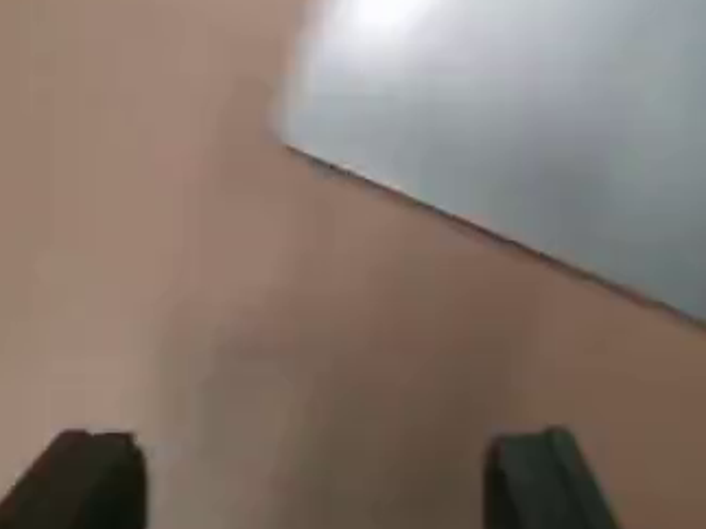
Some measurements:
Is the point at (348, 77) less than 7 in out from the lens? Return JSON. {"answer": false}
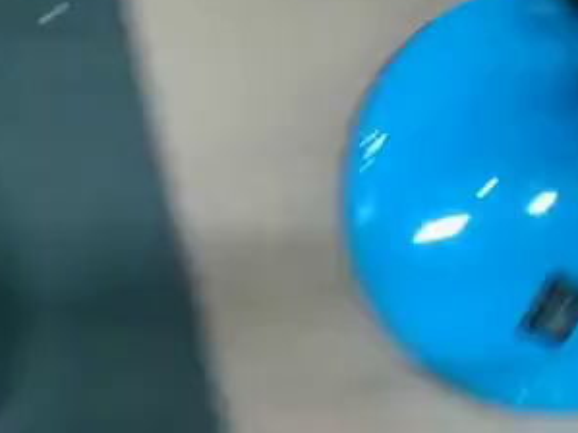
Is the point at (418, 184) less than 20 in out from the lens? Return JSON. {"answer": true}
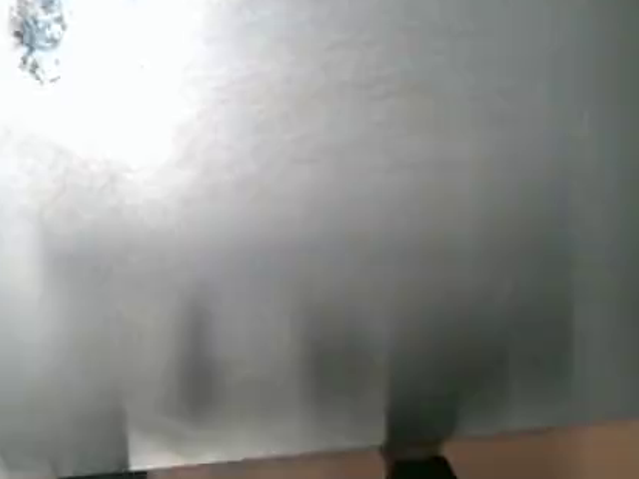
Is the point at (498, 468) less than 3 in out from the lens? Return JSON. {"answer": false}
